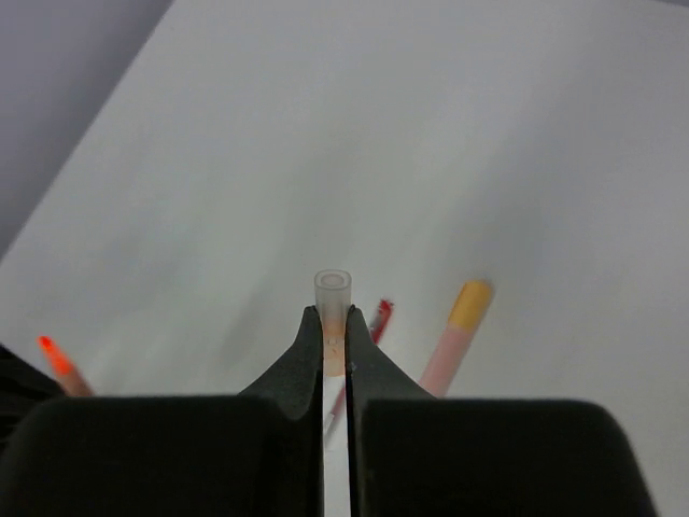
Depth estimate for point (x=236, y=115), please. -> Roughly 52.0 centimeters.
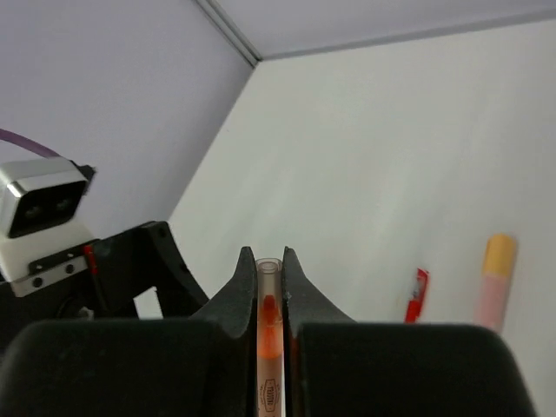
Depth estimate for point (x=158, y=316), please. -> Roughly 61.2 centimeters.
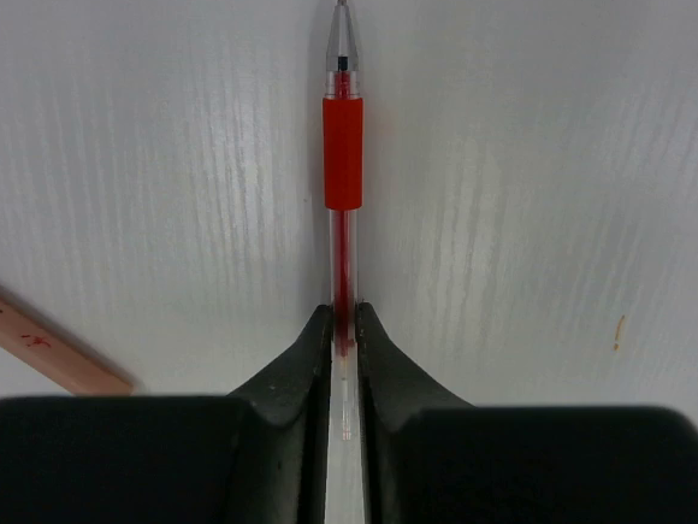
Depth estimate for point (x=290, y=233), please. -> Roughly 14.1 centimeters.
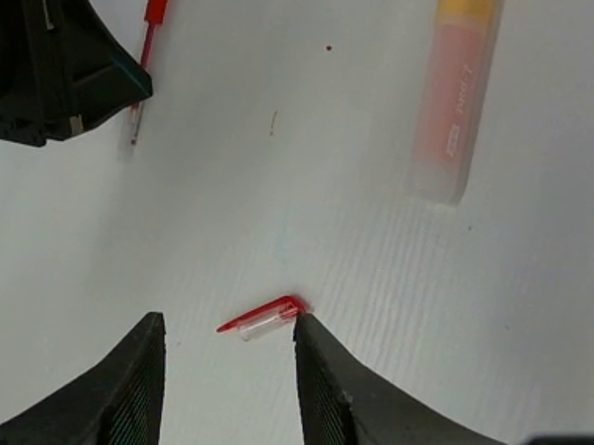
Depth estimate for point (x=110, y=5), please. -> Roughly 37.1 centimeters.
